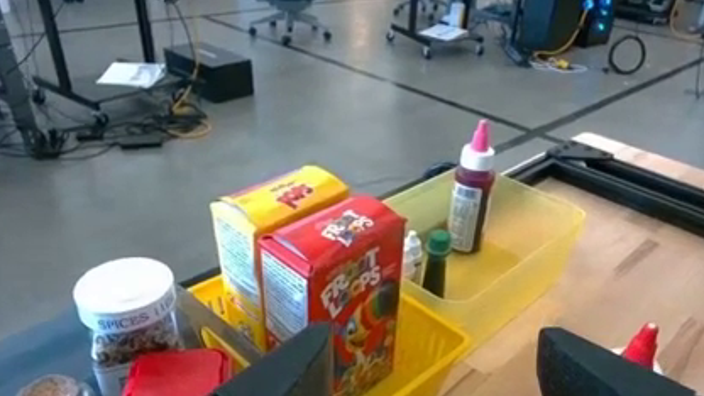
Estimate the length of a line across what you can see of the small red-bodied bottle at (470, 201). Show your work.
Real size ≈ 11.6 cm
Edge pixels: (463, 251), (483, 120)
Size in pixels = √((483 − 463)² + (251 − 120)²) = 133 px
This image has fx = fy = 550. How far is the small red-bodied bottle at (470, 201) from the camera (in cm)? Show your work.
Depth = focal length × real size / size in pixels = 550 × 11.6 / 133 = 48.0 cm
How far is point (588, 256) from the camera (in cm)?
51.3
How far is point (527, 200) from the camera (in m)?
0.480
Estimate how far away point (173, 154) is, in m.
2.576
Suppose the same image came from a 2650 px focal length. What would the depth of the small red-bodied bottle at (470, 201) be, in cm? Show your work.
Depth = focal length × real size / size in pixels = 2650 × 11.6 / 133 = 231.1 cm
